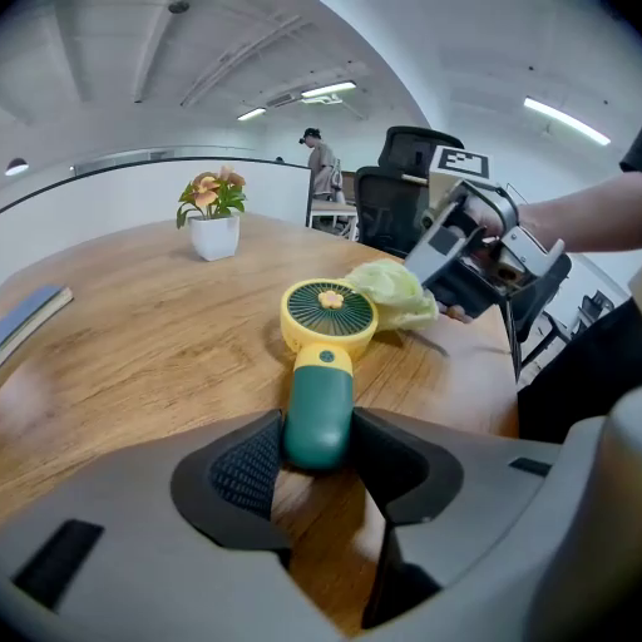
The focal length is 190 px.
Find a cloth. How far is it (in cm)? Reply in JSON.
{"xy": [405, 306], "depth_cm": 14.7}
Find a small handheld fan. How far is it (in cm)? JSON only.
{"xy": [330, 321], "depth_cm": 12.4}
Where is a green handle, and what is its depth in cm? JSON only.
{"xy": [321, 400], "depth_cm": 9.5}
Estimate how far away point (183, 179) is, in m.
0.540
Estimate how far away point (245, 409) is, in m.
0.112
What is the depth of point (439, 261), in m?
0.138
